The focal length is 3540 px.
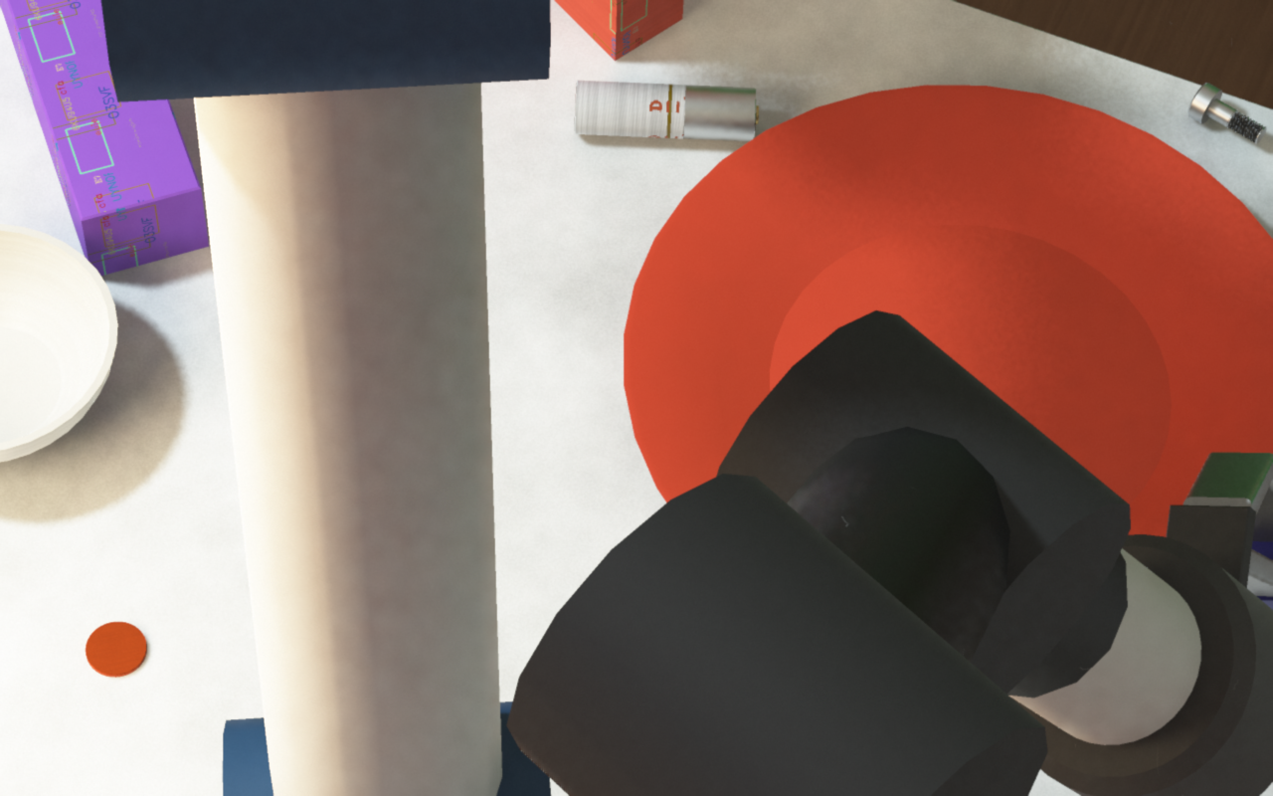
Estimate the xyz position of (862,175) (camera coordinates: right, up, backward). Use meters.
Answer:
(0.087, 0.085, -1.362)

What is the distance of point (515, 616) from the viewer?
126.7 centimetres

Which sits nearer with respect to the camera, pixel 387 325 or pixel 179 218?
pixel 387 325

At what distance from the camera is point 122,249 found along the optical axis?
52.45 inches

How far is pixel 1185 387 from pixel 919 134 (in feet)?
0.476

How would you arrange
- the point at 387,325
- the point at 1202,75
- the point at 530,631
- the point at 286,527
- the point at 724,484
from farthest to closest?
the point at 1202,75 → the point at 530,631 → the point at 286,527 → the point at 387,325 → the point at 724,484

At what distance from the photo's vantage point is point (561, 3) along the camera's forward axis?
1.415 m

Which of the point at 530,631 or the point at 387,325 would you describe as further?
the point at 530,631

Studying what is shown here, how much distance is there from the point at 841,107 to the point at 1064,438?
16.1 cm

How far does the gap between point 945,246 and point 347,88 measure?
1.952 feet

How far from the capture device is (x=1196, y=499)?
100.7cm

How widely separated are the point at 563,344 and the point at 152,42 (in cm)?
57.5

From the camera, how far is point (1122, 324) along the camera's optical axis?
133.7cm

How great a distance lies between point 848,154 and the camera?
1.364 m

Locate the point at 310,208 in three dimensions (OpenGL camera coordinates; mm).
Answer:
(-75, 44, -821)

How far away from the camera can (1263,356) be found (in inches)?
51.86

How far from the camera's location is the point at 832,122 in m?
1.366
